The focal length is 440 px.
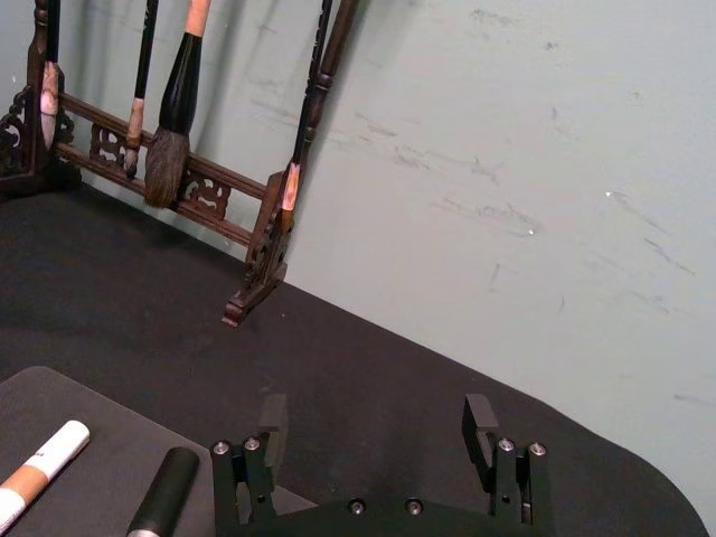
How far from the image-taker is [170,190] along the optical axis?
14.33 inches

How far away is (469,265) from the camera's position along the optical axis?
390 mm

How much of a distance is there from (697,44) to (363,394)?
33.7 cm

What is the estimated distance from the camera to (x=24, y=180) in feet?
1.34

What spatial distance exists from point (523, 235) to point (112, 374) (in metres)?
0.32

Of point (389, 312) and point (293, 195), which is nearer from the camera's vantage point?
point (293, 195)

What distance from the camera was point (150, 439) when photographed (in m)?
0.25

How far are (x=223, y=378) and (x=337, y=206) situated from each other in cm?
18.2

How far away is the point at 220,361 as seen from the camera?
32.5 centimetres

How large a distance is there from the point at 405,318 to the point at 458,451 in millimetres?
136

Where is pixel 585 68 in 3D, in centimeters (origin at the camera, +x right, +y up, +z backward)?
(16.6, 14.4, -31.4)

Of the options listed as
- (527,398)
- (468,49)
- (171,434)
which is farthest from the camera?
(527,398)

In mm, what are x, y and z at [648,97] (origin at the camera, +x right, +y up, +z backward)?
(207, 121, -309)

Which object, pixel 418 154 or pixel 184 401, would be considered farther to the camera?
pixel 418 154

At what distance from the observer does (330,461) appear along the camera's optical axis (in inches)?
11.11

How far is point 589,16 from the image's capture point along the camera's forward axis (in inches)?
11.94

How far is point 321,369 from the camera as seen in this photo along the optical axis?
0.35 m

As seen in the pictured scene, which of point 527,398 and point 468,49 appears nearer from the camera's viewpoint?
point 468,49

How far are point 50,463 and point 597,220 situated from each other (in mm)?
388

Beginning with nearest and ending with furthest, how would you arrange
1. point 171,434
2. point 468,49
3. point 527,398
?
point 171,434 → point 468,49 → point 527,398

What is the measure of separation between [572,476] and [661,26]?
331mm

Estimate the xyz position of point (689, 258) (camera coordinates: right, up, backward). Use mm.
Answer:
(257, 8, -336)

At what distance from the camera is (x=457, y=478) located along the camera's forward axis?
0.997ft
